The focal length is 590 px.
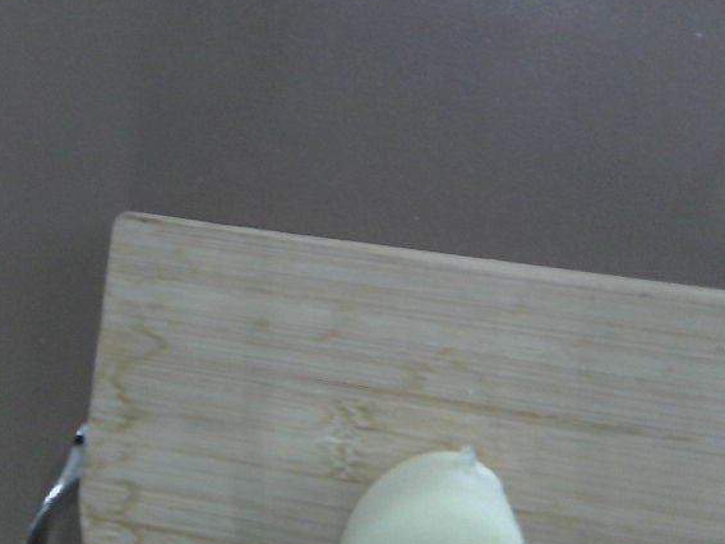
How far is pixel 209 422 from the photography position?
0.442 feet

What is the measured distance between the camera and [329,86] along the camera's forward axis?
17.7cm

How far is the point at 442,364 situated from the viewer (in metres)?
0.130

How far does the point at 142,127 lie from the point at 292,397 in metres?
0.102

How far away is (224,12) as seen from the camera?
179 mm

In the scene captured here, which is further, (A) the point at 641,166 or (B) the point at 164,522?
(A) the point at 641,166

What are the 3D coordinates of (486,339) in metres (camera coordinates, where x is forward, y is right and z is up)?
(0.129, 0.027, -0.015)

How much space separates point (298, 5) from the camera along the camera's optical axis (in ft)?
0.581

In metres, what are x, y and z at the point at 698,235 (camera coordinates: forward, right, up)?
(0.168, 0.097, 0.010)

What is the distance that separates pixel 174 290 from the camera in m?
0.136

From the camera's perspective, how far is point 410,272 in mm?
131

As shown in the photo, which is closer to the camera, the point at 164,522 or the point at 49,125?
the point at 164,522

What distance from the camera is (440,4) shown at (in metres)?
0.173

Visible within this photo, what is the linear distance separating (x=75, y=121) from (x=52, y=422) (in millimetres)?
94

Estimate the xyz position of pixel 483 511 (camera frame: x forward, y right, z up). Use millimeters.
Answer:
(117, 24, -47)

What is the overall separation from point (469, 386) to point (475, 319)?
15 mm

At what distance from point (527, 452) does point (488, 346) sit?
0.024 m

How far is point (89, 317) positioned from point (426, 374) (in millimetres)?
113

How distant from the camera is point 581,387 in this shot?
0.127m

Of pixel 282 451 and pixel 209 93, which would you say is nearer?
pixel 282 451

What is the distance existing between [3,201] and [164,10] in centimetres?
7.8
